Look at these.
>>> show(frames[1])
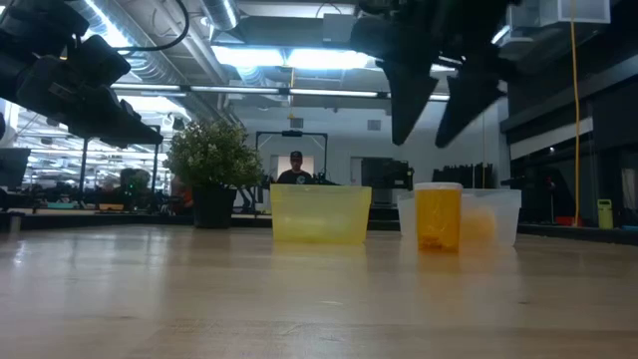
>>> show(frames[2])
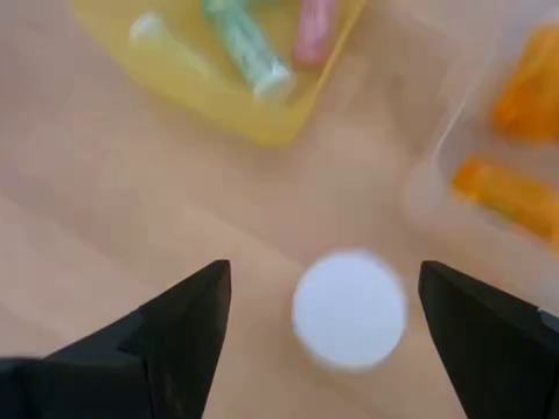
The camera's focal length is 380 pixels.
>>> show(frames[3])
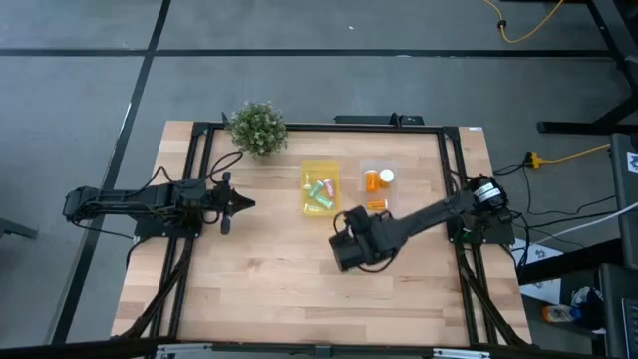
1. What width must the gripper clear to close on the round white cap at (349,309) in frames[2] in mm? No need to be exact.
45
